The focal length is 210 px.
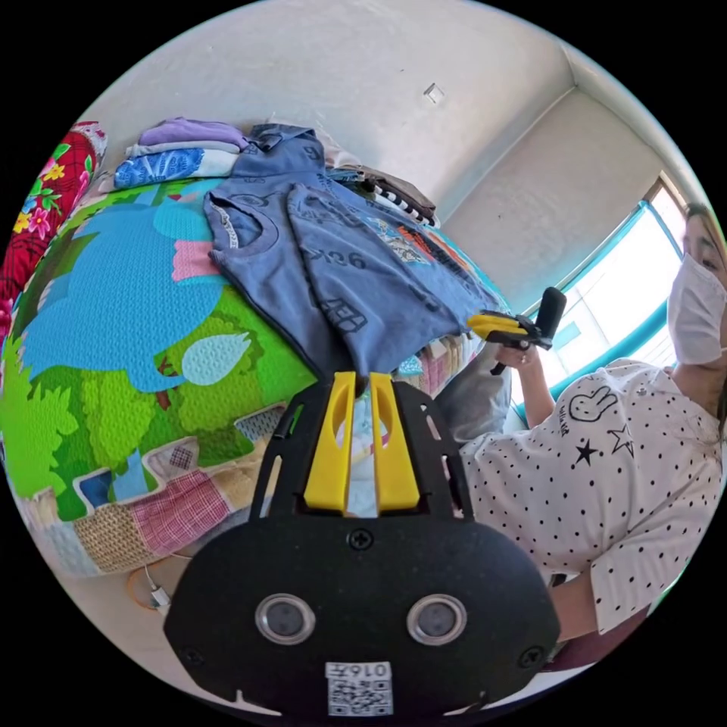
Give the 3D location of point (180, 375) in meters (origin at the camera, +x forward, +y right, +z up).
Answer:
(0.145, -0.161, -0.004)

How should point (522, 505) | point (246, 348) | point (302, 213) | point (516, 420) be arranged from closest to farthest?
1. point (246, 348)
2. point (522, 505)
3. point (302, 213)
4. point (516, 420)

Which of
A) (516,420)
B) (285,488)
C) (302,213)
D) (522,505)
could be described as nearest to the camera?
(285,488)

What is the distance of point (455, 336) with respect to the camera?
406 mm

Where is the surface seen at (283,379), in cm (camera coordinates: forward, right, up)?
(19.7, -7.9, -0.9)

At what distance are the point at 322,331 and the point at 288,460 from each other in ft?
0.62

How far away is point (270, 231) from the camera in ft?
0.98

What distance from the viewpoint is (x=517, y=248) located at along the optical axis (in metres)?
1.44

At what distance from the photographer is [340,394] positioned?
0.10 metres

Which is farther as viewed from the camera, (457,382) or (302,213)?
(457,382)

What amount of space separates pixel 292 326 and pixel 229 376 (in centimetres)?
8.6

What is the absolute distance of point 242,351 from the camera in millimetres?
186

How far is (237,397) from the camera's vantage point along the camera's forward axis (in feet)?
0.55

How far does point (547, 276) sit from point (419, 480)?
7.199ft

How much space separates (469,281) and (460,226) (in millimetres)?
1624

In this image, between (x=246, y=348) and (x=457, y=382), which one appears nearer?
(x=246, y=348)

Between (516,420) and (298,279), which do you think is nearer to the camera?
(298,279)

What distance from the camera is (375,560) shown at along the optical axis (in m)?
0.04

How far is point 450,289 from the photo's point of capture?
52.0 cm

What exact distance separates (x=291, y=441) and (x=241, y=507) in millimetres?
117

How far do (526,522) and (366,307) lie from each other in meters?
0.41

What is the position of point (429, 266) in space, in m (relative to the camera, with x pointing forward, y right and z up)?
(0.545, 0.179, 0.292)

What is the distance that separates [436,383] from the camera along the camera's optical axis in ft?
1.30
